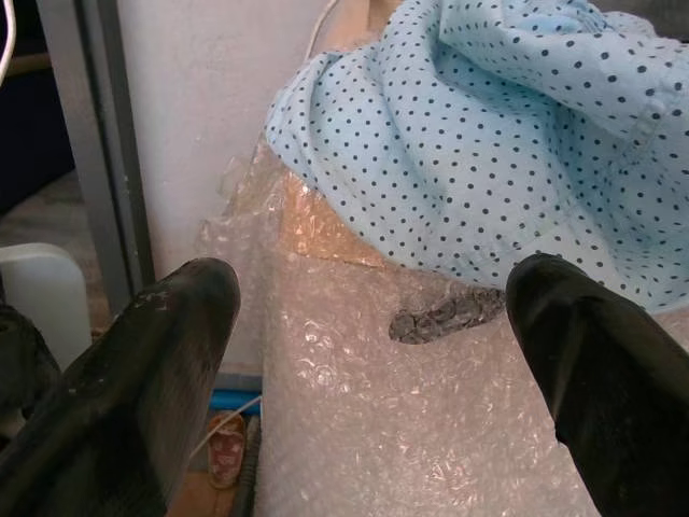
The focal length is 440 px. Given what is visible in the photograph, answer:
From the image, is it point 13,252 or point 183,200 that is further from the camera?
point 183,200

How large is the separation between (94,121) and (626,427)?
0.760m

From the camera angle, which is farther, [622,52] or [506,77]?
[506,77]

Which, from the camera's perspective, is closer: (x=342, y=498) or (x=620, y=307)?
(x=620, y=307)

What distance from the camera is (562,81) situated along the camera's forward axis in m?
0.129

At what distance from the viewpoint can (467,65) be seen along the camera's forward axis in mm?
167

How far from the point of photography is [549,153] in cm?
14.4

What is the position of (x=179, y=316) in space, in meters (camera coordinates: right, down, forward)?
(-0.028, 0.009, 0.071)

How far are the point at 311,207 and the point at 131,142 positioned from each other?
0.639 meters

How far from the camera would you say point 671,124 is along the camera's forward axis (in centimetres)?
11.6

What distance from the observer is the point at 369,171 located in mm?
160

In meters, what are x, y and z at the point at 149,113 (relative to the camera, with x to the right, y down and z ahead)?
(-0.324, -0.236, 0.695)

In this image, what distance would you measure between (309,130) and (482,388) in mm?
140

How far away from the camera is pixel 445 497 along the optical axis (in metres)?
0.234

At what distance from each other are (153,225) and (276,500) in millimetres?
653

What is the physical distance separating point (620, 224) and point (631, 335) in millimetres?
96

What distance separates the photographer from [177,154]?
2.411ft

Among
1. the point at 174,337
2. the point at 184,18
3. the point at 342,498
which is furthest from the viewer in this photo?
the point at 184,18

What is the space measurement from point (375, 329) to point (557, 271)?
12.1 centimetres

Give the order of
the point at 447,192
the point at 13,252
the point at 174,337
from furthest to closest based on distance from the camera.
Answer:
the point at 13,252 > the point at 447,192 > the point at 174,337

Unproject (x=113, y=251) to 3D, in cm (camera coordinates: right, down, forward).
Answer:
(-42.9, -1.6, 78.3)

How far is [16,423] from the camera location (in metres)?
0.293

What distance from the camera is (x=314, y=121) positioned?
0.566 ft
